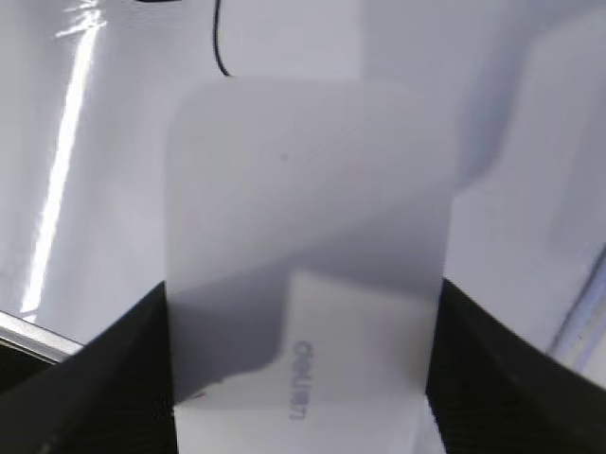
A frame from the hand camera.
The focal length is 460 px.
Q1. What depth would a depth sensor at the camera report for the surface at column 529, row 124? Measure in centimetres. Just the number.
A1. 22

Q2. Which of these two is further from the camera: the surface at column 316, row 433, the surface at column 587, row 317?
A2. surface at column 587, row 317

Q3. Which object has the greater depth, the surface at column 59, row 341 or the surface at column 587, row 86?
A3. surface at column 59, row 341

